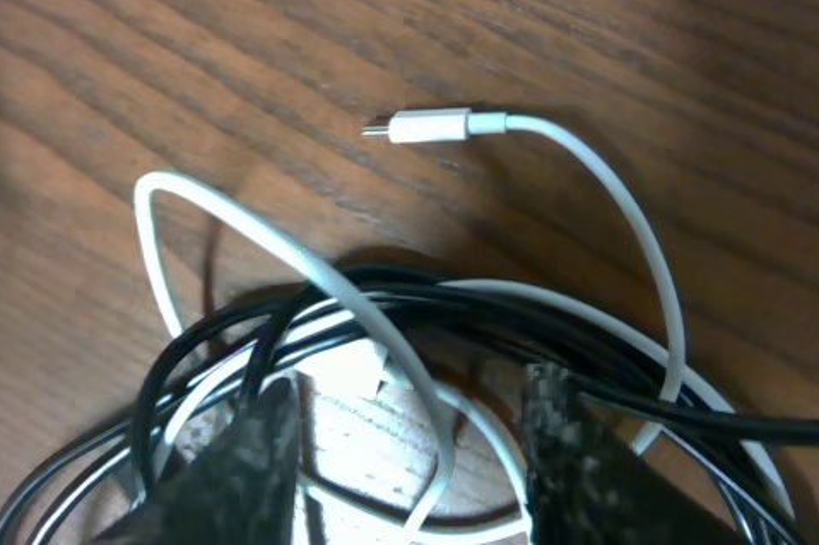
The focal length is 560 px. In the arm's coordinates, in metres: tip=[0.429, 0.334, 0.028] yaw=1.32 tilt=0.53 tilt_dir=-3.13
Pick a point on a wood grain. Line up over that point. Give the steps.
Wood grain: pixel (86, 57)
Where the gripper would land: (418, 402)
Error right in the image ≈ -0.087 m
Error up in the image ≈ 0.084 m
Image right, in the arm's axes = (cos(yaw), sin(yaw)) = (cos(1.32), sin(1.32)) = (0.248, 0.969)
Image up, in the arm's axes = (-sin(yaw), cos(yaw)) = (-0.969, 0.248)
Move = error right × image right + error up × image up = -0.087 × (0.248, 0.969) + 0.084 × (-0.969, 0.248) = (-0.103, -0.063) m
New position = tip + move = (0.429, 0.334) + (-0.103, -0.063) = (0.326, 0.271) m
Distance to move = √((-0.103)² + (-0.063)²) = 0.121 m
Lined up before the move (within 0.02 m)? 0.121 ≥ 0.02, so no
